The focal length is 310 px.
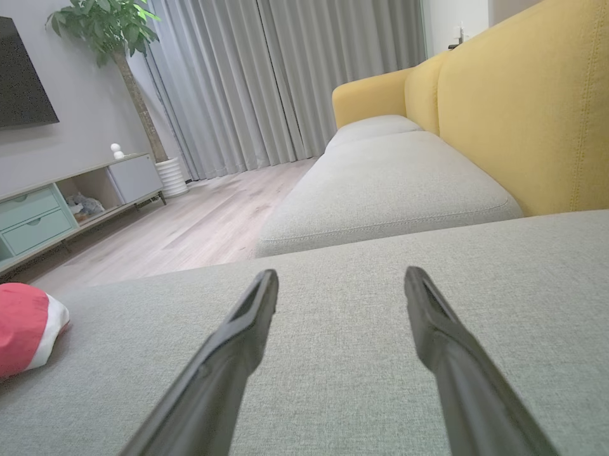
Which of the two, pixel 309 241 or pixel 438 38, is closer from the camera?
pixel 309 241

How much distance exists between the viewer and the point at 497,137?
29.16 inches

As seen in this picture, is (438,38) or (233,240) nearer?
(233,240)

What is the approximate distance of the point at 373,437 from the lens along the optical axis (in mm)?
173

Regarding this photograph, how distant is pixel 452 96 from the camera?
1.156 meters

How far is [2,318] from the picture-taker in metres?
0.334

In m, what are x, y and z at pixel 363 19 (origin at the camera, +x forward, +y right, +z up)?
(3.141, 0.583, 2.034)

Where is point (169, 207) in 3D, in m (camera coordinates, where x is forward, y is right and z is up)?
(2.974, -1.213, 0.179)

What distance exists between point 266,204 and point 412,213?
1734mm

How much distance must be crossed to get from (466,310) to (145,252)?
6.422 ft

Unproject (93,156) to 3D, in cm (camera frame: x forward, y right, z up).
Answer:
(286.8, -178.7, 60.6)

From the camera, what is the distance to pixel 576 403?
0.156 metres

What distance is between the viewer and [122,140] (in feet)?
10.465

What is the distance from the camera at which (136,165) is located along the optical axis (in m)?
2.793

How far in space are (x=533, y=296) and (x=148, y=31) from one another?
3567mm

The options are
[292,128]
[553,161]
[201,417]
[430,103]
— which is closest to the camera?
[201,417]

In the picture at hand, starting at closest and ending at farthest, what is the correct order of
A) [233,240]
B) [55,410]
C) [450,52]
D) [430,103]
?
1. [55,410]
2. [450,52]
3. [430,103]
4. [233,240]

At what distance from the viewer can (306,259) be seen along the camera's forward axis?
1.416 feet

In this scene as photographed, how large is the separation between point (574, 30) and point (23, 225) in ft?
8.278

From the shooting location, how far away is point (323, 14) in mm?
3199

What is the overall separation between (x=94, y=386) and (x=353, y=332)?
23.8 cm

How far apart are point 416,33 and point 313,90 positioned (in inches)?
45.59
